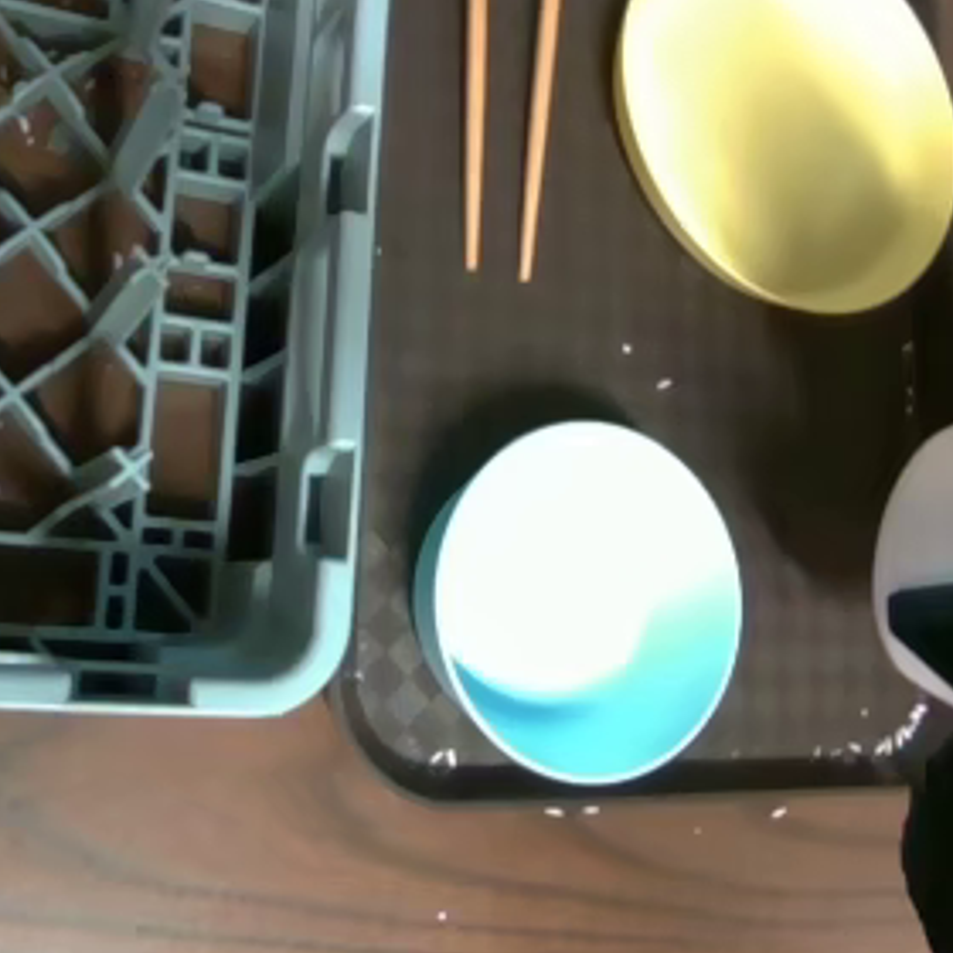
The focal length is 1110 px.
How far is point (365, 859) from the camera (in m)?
0.380
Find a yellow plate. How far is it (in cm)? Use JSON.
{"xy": [787, 131], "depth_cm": 49.1}
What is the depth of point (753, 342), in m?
0.471
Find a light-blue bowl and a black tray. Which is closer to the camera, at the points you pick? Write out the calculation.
Light-blue bowl: at (576, 570), depth ≈ 41.2 cm
Black tray: at (787, 399), depth ≈ 47.2 cm
Compare the depths: 41.2 < 47.2
Answer: light-blue bowl
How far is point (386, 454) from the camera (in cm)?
40.0
